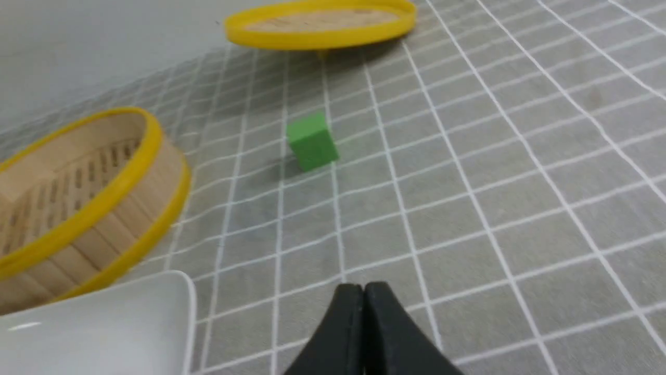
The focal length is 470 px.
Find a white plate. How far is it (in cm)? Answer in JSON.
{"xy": [116, 331], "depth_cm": 33.9}
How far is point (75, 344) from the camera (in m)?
0.34
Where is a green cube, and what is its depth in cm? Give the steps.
Pixel: (308, 134)
Edges: (302, 118), (319, 166)
Span in the image = sqrt((319 - 302)^2 + (166 - 118)^2) = 51 px
Physical span ≈ 4.5 cm
Depth = focal length * physical span / span in the image = 470 * 4.5 / 51 = 41.5 cm
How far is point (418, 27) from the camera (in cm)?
57.2
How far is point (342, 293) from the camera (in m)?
0.11
